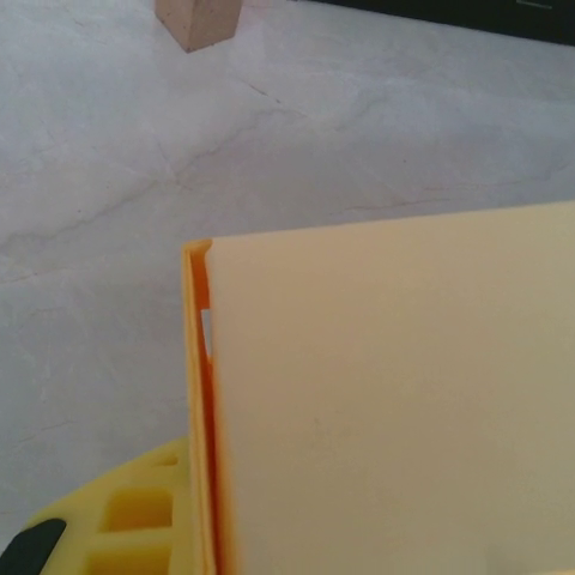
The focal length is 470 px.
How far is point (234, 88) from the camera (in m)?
0.226
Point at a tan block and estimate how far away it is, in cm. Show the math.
Location: (198, 18)
Edges: (164, 26), (236, 26)
Span in the image = 236 − 164 = 72 px
Actual span ≈ 3.5 cm
Depth = focal length × actual span / span in the image = 470 × 3.5 / 72 = 22.8 cm
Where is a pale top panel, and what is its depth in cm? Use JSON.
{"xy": [410, 394], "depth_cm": 4.8}
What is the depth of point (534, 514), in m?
0.043
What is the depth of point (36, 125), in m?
0.200
